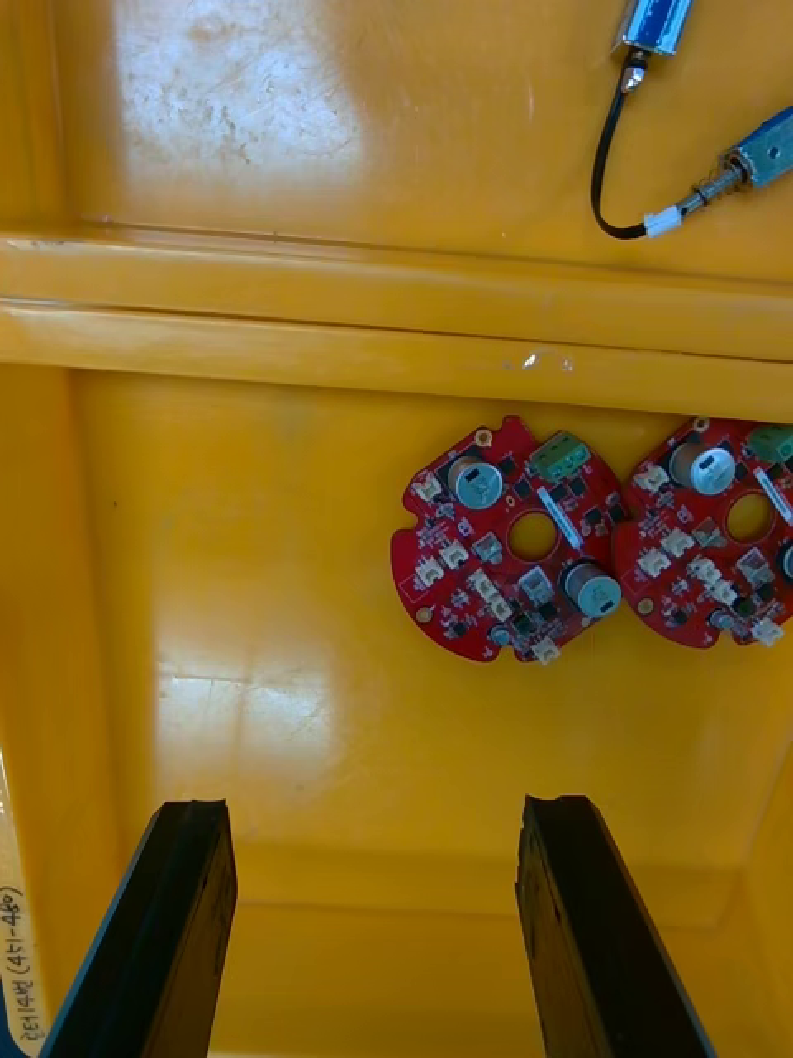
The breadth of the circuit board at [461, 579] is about 3 inches.
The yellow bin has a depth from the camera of 6 inches.
